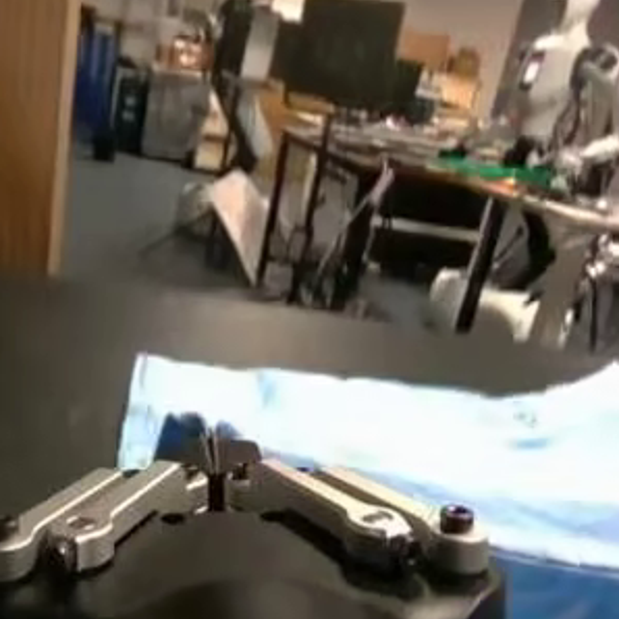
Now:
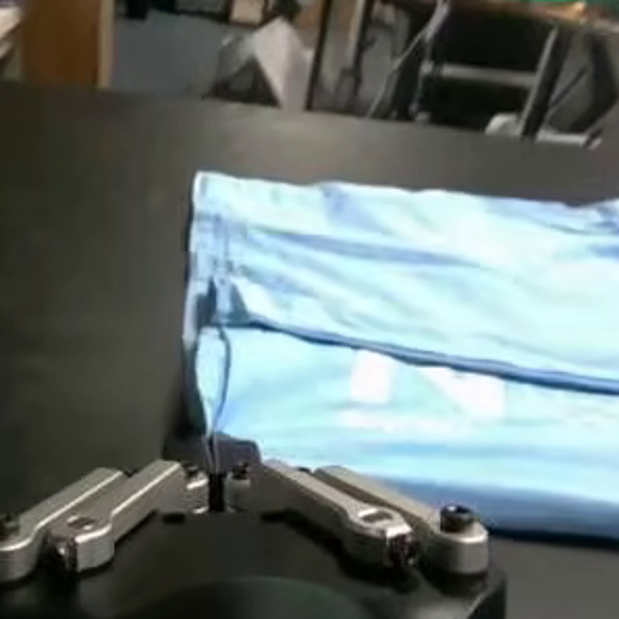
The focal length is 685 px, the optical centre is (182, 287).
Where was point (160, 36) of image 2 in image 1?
[126, 178]
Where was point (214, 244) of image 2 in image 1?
hidden
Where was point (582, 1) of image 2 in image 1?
[513, 176]
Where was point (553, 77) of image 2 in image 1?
[494, 236]
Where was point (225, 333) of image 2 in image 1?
hidden
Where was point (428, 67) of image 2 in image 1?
[378, 221]
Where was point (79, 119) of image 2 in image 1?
[11, 309]
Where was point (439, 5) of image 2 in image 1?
[384, 171]
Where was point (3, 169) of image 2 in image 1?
out of view
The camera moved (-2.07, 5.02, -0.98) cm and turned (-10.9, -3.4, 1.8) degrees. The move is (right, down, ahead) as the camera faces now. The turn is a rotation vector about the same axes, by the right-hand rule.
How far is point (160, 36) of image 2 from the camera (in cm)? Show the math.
Match in image 1: (126, 178)
Lens distortion: small
Corrected for the turn = (126, 178) rotated by (10.9, 3.4, -1.8) degrees = (159, 40)
Parallax in y = 40 − 36 = 4 px, too small to triangulate
Depth by eye ≈ 481.8 cm
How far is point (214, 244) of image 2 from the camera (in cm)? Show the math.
Match in image 1: hidden, so can't triangulate
Depth by eye ≈ 35.4 cm
